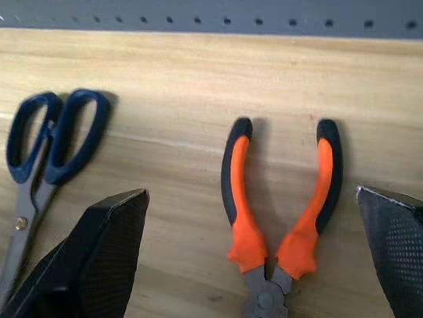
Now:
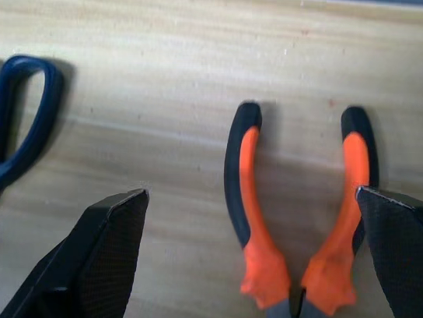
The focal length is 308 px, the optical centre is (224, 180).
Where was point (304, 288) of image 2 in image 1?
[277, 258]
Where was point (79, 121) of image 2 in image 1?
[119, 136]
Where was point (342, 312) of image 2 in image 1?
[311, 282]
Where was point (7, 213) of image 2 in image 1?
[63, 203]
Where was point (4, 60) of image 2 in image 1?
[69, 93]
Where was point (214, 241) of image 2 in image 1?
[214, 225]
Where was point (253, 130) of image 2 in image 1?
[243, 139]
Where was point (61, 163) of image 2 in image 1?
[104, 166]
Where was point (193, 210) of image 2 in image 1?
[198, 201]
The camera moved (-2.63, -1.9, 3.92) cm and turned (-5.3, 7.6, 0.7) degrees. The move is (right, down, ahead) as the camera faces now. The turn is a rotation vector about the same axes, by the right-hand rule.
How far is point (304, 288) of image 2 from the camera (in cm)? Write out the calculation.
Same point in image 1: (277, 258)
Lens distortion: small
Without the rotation = (277, 258) rotated by (5.3, -7.6, -0.7) degrees = (236, 227)
Disparity in x = 236 - 304 = -68 px
Pixels from centre = 236 - 224 = 12 px
Depth = (focal length · move right - pixels from centre · move ahead) / disparity = (308 · (-2.63) - 12 · 3.92) / (-68) = (-810.04 - 47.04) / (-68) = -857.08 / (-68) = 12.6 cm
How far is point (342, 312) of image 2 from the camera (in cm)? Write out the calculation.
Same point in image 1: (311, 282)
Lens distortion: small
Without the rotation = (311, 282) rotated by (5.3, -7.6, -0.7) degrees = (268, 248)
Disparity in x = 268 - 342 = -74 px
Pixels from centre = 268 - 224 = 44 px
Depth = (focal length · move right - pixels from centre · move ahead) / disparity = (308 · (-2.63) - 44 · 3.92) / (-74) = (-810.04 - 172.48) / (-74) = -982.52 / (-74) = 13.3 cm
